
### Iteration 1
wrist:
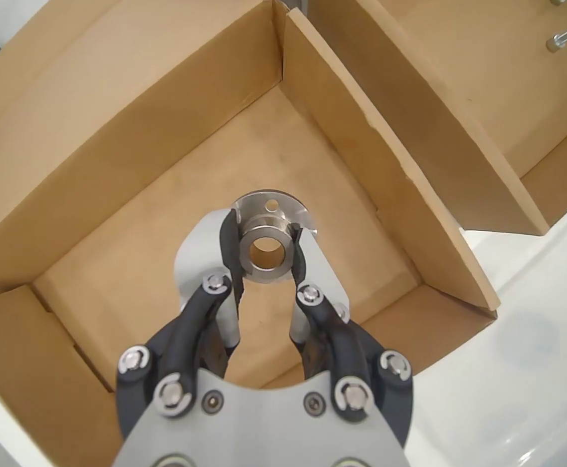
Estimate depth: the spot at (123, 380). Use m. 0.063 m

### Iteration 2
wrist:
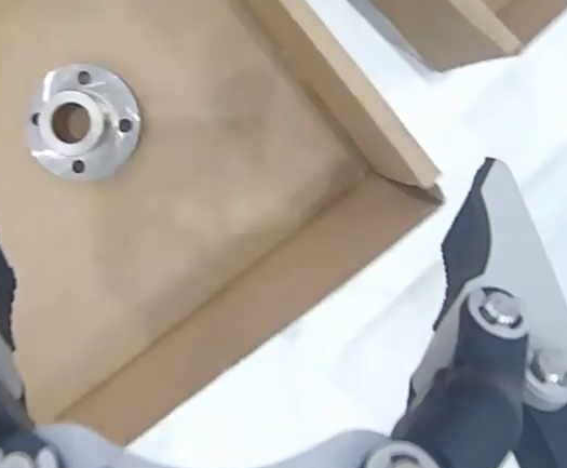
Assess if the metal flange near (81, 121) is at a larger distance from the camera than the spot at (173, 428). No

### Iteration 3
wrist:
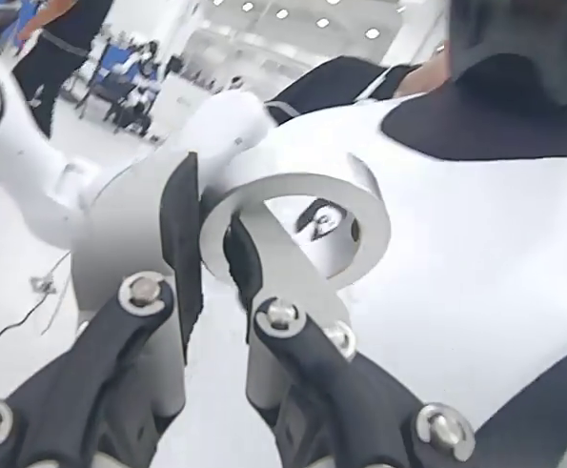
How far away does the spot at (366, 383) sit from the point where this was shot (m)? 0.083 m
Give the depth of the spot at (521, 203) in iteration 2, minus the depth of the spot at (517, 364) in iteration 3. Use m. -0.127 m

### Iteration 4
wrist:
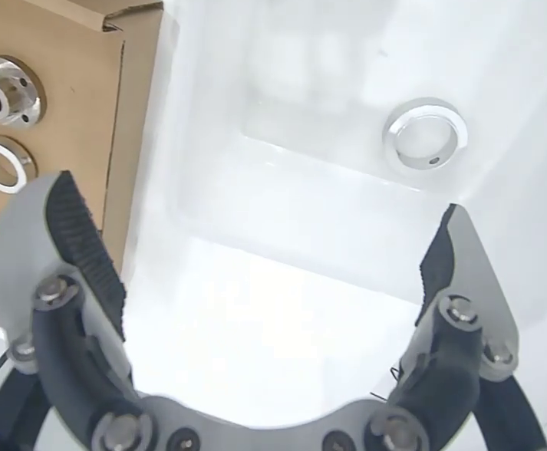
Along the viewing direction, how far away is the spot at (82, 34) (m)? 0.228 m
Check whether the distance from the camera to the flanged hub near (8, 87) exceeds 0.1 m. Yes
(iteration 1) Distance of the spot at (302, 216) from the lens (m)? 0.134 m
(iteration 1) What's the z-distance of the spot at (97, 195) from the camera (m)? 0.171 m
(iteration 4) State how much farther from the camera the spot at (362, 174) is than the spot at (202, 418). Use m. 0.195 m
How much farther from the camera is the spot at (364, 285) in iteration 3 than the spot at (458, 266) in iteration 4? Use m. 0.165 m
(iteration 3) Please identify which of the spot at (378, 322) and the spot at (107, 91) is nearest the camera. The spot at (378, 322)
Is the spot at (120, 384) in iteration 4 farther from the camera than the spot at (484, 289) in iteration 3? No
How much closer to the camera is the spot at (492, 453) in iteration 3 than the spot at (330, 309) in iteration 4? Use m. 0.095 m
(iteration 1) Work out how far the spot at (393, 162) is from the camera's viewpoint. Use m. 0.138 m
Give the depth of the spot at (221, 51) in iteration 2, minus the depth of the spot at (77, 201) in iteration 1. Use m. 0.069 m
